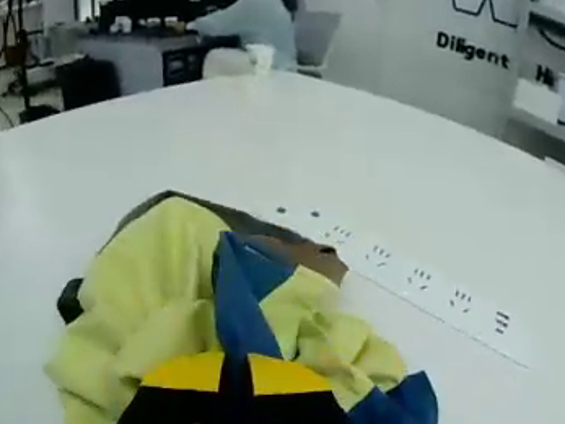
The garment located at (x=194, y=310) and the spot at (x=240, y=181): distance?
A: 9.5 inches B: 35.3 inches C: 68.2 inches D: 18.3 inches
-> A
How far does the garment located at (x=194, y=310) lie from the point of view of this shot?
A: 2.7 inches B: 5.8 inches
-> B
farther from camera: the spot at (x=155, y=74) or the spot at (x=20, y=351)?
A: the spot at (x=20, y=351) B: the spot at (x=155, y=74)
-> B
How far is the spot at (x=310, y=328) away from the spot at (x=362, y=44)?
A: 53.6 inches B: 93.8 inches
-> B
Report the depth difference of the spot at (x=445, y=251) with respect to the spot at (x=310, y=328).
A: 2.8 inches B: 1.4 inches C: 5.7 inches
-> C
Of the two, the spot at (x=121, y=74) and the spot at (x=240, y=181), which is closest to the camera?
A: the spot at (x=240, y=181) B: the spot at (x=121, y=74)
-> A
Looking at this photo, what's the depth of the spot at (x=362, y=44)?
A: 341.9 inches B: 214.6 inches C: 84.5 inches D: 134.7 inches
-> C
